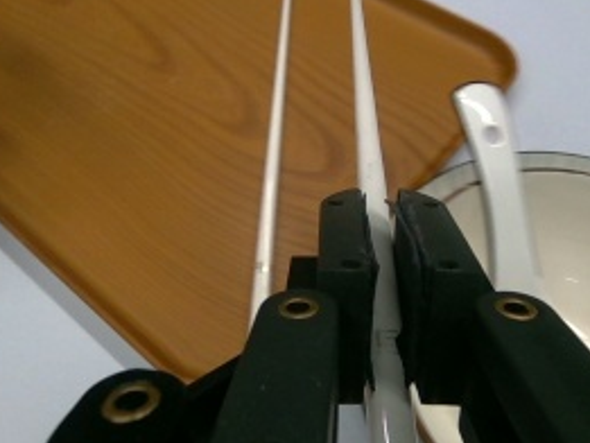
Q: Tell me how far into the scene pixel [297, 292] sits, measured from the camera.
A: About 7.5 cm from the camera.
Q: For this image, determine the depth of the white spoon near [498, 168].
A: Estimated at 15.6 cm.
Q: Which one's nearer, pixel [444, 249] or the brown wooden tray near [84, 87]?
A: Pretty sure it's pixel [444, 249].
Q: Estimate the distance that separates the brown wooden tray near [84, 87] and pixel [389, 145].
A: I get 17.7 cm.
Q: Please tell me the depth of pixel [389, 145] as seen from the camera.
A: Somewhere near 26.0 cm.
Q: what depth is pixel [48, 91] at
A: It's about 28.8 cm away.
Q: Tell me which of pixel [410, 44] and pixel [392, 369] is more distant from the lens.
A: Pixel [410, 44] is the farther one.
